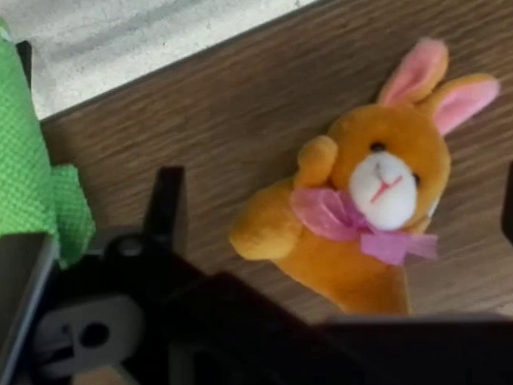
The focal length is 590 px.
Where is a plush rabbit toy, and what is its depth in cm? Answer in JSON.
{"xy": [335, 222], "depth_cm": 15.3}
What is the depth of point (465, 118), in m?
0.178
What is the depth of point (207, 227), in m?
0.203
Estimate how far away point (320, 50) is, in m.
0.188
